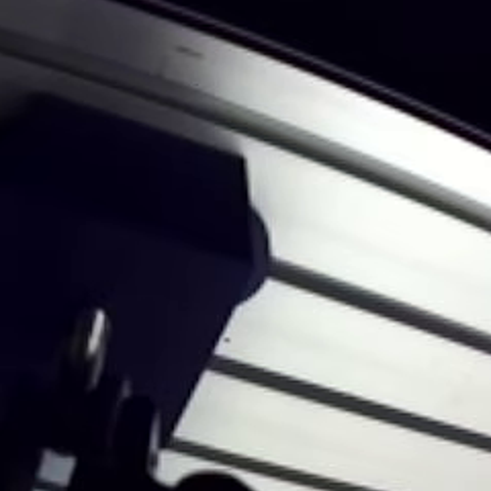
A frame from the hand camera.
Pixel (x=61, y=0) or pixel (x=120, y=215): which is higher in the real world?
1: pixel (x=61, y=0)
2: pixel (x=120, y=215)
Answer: 2
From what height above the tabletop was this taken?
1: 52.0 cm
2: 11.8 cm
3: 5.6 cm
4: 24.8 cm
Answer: 4
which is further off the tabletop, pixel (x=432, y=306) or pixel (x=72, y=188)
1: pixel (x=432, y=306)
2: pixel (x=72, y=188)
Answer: 2
